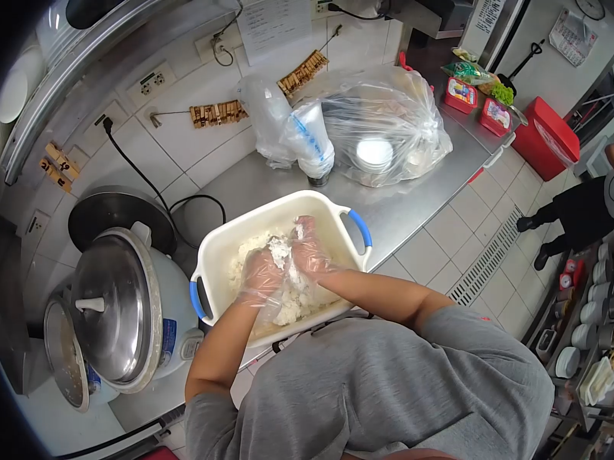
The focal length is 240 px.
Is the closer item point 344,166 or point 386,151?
point 386,151

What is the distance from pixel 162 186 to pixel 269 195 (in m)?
0.417

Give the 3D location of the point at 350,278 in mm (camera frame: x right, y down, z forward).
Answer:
(80, 92, 430)

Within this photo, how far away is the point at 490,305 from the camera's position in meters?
1.254

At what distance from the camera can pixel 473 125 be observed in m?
0.884

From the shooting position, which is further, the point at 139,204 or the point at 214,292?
the point at 139,204

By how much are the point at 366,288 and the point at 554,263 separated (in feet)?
6.913

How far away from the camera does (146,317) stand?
41.6 cm

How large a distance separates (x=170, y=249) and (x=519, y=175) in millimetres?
2726

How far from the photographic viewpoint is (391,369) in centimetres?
20.6

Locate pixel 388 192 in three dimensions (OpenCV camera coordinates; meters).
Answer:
(0.296, -0.137, 0.824)

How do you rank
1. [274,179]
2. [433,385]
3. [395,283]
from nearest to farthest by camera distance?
[433,385] → [395,283] → [274,179]

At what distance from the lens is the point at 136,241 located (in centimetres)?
48.9

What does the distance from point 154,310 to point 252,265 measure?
0.855 feet

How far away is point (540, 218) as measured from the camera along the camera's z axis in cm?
122.3

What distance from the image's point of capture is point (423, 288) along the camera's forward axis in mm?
356

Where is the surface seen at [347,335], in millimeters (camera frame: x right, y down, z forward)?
(50, 136, 280)

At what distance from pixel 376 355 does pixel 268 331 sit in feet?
1.322

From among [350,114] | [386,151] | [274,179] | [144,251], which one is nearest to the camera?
[144,251]

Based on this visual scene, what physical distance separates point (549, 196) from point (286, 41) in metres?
2.309

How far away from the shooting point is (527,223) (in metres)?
1.338

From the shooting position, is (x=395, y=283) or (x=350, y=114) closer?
(x=395, y=283)

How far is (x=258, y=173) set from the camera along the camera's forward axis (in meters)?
0.849
